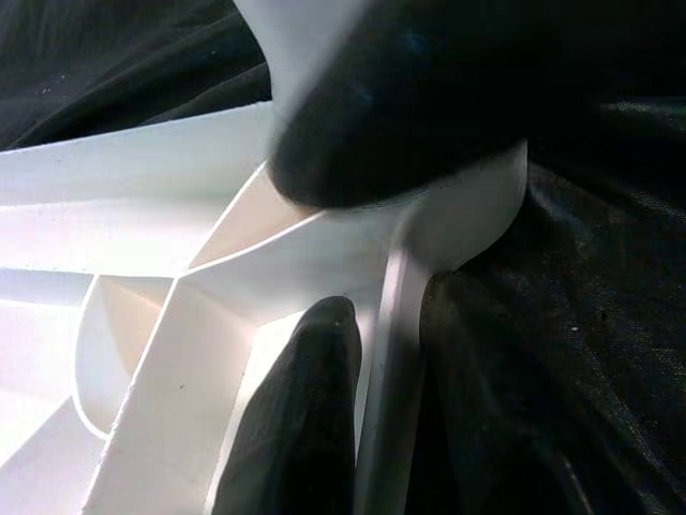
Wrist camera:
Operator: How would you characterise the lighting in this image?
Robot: Uneven, with bright highlights and deep shadows.
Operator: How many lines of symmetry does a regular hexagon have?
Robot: A regular hexagon has six lines of symmetry.
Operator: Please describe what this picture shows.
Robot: Dark gripper fingers are positioned around the wall of a white, ribbed plastic-looking object that rests on black fabric.
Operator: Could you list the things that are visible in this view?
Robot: Dark gripper fingers, a white ribbed object, black fabric.
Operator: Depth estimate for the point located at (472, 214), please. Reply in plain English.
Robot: The camera is separated from the point located at (472, 214) by 10.6 centimeters.
